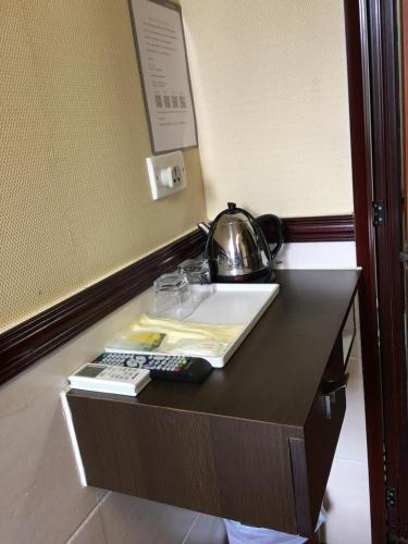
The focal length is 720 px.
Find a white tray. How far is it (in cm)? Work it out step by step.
Position in the image: (233, 310)
Edges: (189, 354), (274, 283)
Apparent size = sqrt((274 - 189)^2 + (354 - 283)^2) = 111 px
Physical size: about 21.6 cm
Distance from the camera = focal length * physical size / apparent size = 720 * 21.6 / 111 = 140.1 cm
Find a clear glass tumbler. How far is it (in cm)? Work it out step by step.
Position in the image: (172, 296)
Edges: (170, 274), (174, 318)
Apparent size = sqrt((174 - 170)^2 + (318 - 274)^2) = 44 px
Physical size: about 8.5 cm
Distance from the camera = focal length * physical size / apparent size = 720 * 8.5 / 44 = 139.1 cm
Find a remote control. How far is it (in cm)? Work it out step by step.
Position in the image: (161, 366)
Edges: (97, 357), (210, 371)
Apparent size = sqrt((210 - 97)^2 + (371 - 357)^2) = 114 px
Physical size: about 18.5 cm
Distance from the camera = focal length * physical size / apparent size = 720 * 18.5 / 114 = 116.8 cm
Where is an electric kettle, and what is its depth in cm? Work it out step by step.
Position in the image: (240, 246)
Edges: (224, 282), (252, 218)
Apparent size = sqrt((252 - 224)^2 + (282 - 218)^2) = 70 px
Physical size: about 14.8 cm
Distance from the camera = focal length * physical size / apparent size = 720 * 14.8 / 70 = 152.2 cm
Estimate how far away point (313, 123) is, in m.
1.543
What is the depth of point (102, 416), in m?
1.148
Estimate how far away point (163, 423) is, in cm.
110.7
